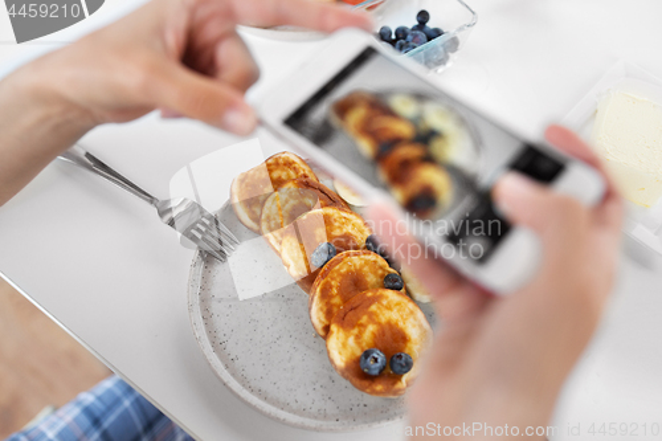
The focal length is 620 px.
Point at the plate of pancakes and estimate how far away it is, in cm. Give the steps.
Location: (315, 306)
Opposite edges: (246, 171), (366, 428)
Size in the image = √((366 - 246)² + (428 - 171)²) = 284 px
Physical size ≈ 22.6 cm
Distance = focal length × physical size / size in the image = 620 × 22.6 / 284 = 49.3 cm
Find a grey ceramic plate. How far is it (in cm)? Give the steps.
Location: (276, 351)
Opposite edges: (191, 269), (366, 428)
Size in the image = √((366 - 191)² + (428 - 269)²) = 236 px
Physical size ≈ 18.5 cm
Distance = focal length × physical size / size in the image = 620 × 18.5 / 236 = 48.6 cm
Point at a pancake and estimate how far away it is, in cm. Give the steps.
Location: (380, 334)
Opposite edges: (355, 387), (401, 293)
Size in the image = √((401 - 355)² + (387 - 293)²) = 105 px
Physical size ≈ 7.9 cm
Distance = focal length × physical size / size in the image = 620 × 7.9 / 105 = 46.6 cm
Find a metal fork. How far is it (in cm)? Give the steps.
Location: (167, 208)
Opposite edges: (68, 150), (233, 248)
Size in the image = √((233 - 68)² + (248 - 150)²) = 192 px
Physical size ≈ 16.4 cm
Distance = focal length × physical size / size in the image = 620 × 16.4 / 192 = 53.0 cm
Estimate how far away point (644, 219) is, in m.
0.500
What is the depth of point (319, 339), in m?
0.492
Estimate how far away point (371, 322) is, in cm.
46.5
